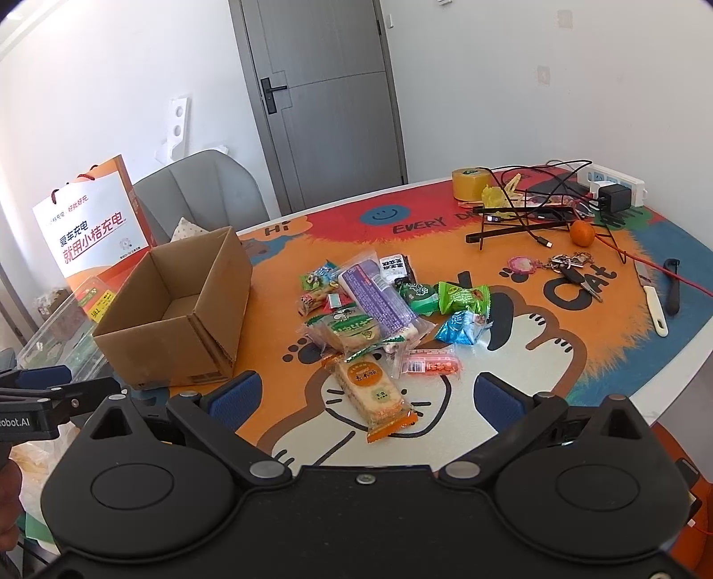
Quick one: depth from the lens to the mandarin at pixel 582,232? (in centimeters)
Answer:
Roughly 41.8 cm.
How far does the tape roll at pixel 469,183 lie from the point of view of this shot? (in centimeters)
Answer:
The tape roll at pixel 469,183 sits about 58.6 cm away.
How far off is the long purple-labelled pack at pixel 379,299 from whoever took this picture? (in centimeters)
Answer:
Estimated at 35.3 cm.
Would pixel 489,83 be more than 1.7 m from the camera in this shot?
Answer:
No.
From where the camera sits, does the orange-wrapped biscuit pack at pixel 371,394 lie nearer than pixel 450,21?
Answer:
Yes.
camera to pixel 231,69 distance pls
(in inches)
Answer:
Looks like 58.7 in.
